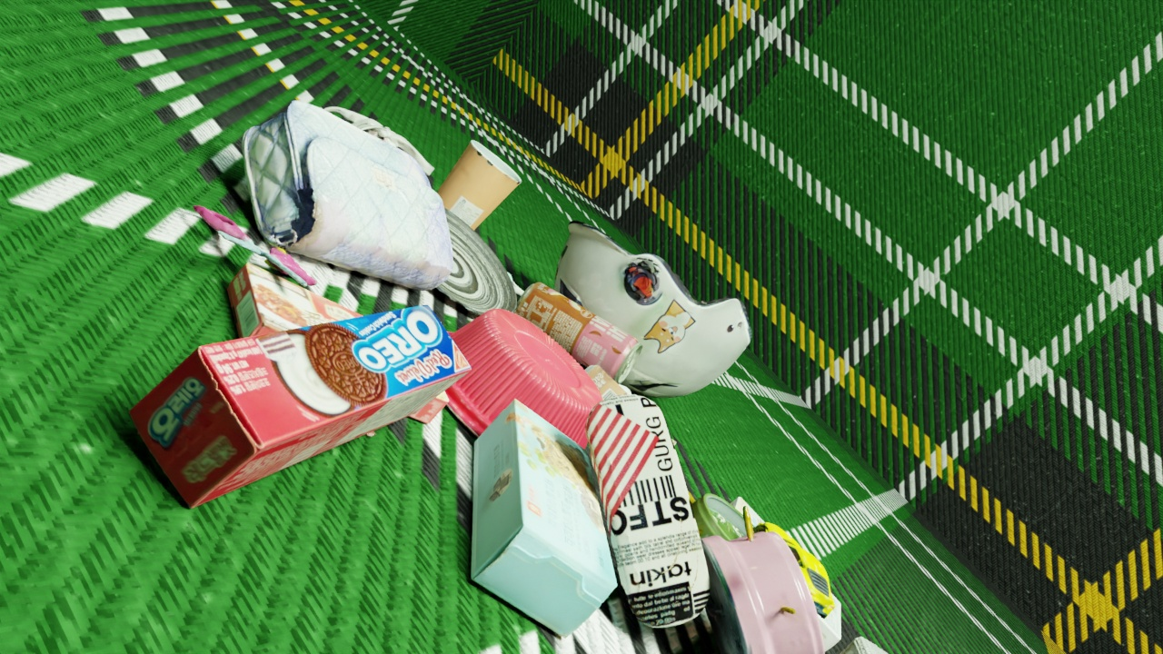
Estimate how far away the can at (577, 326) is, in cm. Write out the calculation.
Edges: (520, 298), (631, 365)
Real span ≈ 15.0 cm
Span in the image = √((631 - 520)² + (365 - 298)²) = 130 px
Focal length ≈ 830 px
Distance = focal length · real span / span in the image = 830 · 15.0 / 130 = 95.8 cm
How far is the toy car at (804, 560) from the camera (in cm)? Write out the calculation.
Edges: (763, 522), (833, 610)
Real span ≈ 9.7 cm
Span in the image = √((833 - 763)² + (610 - 522)²) = 112 px
Distance = focal length · real span / span in the image = 830 · 9.7 / 112 = 71.9 cm
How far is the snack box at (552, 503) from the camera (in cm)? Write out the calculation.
Edges: (511, 402), (561, 635)
Real span ≈ 16.1 cm
Span in the image = √((561 - 511)² + (635 - 402)²) = 238 px
Distance = focal length · real span / span in the image = 830 · 16.1 / 238 = 56.1 cm
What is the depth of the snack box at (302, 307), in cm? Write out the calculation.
Edges: (227, 290), (447, 396)
Real span ≈ 16.9 cm
Span in the image = √((447 - 227)² + (396 - 290)²) = 244 px
Distance = focal length · real span / span in the image = 830 · 16.9 / 244 = 57.5 cm
